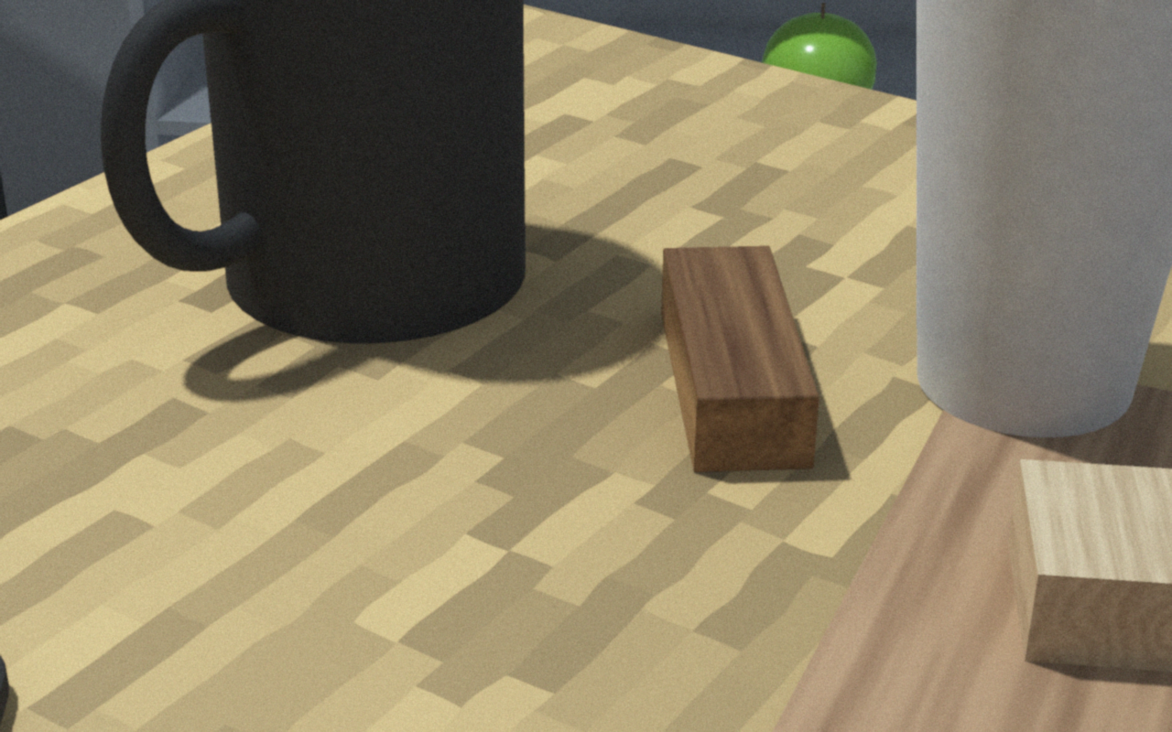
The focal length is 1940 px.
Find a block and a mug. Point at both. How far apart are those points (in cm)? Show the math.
Block: at (737, 360), depth ~ 43.2 cm
Mug: at (341, 159), depth ~ 45.1 cm
Gap in the image plane ~ 10.2 cm
Depth gap = 45.1 - 43.2 = 1.9 cm
Total distance = sqrt(gap in the image plane**2 + depth gap**2) = sqrt(10.2**2 + 1.9**2) = 10.4 cm
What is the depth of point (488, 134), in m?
0.465
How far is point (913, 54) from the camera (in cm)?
141.5
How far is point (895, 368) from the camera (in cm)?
46.8
